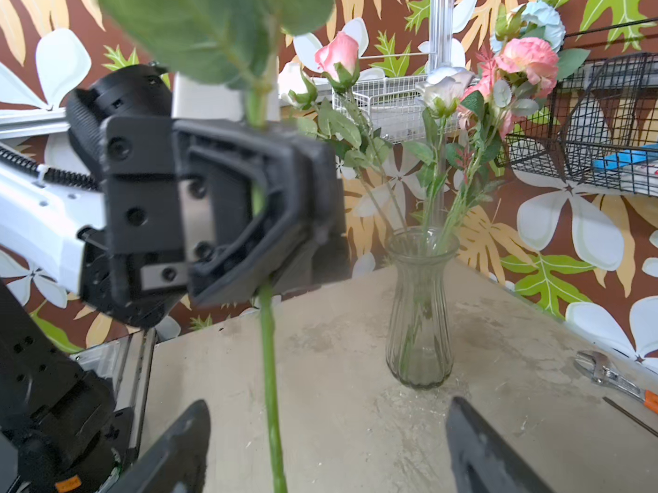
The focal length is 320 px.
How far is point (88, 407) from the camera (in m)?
0.356
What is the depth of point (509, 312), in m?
0.612
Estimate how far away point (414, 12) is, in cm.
67.9
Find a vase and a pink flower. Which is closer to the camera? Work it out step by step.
Vase: pixel (417, 348), depth ≈ 46.2 cm
Pink flower: pixel (527, 55), depth ≈ 33.7 cm
Compare the depths: 33.7 < 46.2
Answer: pink flower
